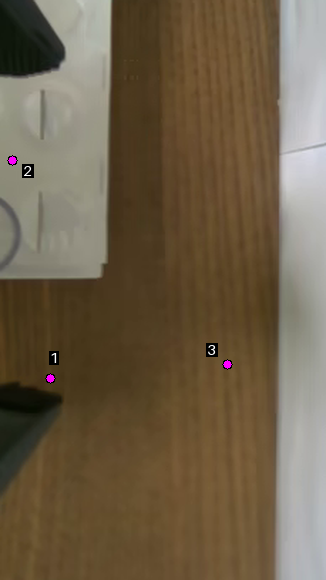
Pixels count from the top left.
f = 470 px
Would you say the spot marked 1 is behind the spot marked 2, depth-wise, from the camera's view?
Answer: yes
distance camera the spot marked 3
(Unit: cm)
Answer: 27.3 cm, roughly.
